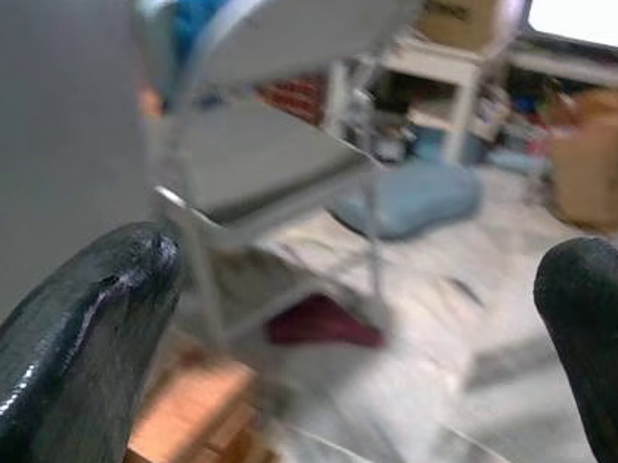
Along the camera's viewing axis, the surface at [589, 322] is 8.6 cm out.
The direct distance between the surface at [248, 43] and the surface at [5, 331] works out to 73.4 cm.
Of the two, the surface at [5, 331] and the surface at [429, 440], the farther is the surface at [429, 440].
Measured from the camera, the surface at [242, 434] is 91.0 cm away.
Between the surface at [384, 0] and the surface at [248, 43], the one closer to the camera is the surface at [248, 43].
